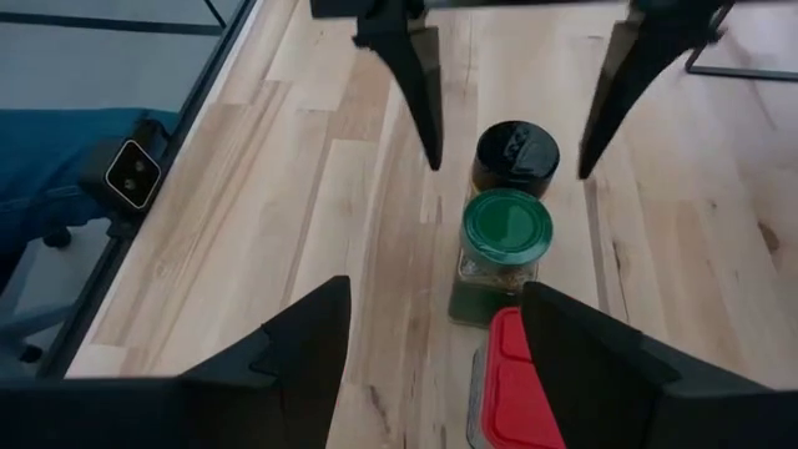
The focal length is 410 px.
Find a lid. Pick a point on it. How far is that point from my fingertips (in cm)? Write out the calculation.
Where the fingertips would meet: pixel (440, 297), depth ≈ 10.9 cm
Lid: pixel (505, 217), depth ≈ 20.3 cm
Forward = object depth - fingertip depth = 20.3 - 10.9 = 9.4 cm
Right of the fingertips ≈ 4.2 cm
Down from the fingertips ≈ -2.4 cm
Total distance = sqrt(forward^2 + right^2 + down^2) = sqrt(9.4^2 + 4.2^2 + (-2.4)^2) = 10.6 cm
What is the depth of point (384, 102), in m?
0.399
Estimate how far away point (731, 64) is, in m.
0.412
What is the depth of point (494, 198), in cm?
20.8
